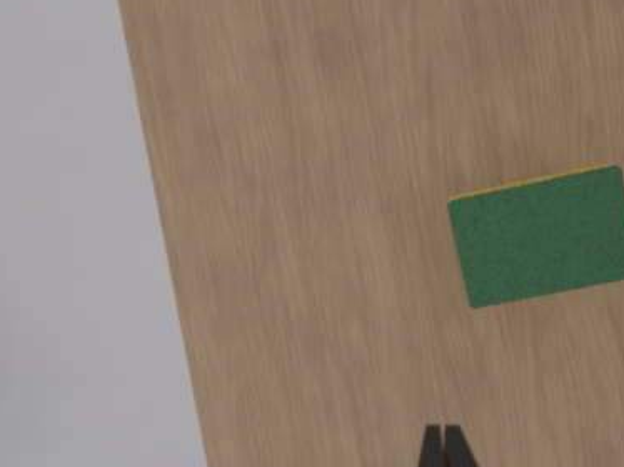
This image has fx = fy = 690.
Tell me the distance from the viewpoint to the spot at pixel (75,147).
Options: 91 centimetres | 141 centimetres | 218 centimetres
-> 141 centimetres
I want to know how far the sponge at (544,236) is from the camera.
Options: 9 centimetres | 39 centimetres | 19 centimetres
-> 39 centimetres
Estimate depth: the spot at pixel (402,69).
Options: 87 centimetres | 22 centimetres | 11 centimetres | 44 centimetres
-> 44 centimetres
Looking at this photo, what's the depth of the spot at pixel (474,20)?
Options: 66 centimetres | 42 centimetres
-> 42 centimetres
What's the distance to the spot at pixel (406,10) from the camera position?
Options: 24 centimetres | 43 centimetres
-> 43 centimetres
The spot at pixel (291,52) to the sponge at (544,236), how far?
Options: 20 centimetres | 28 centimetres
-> 20 centimetres
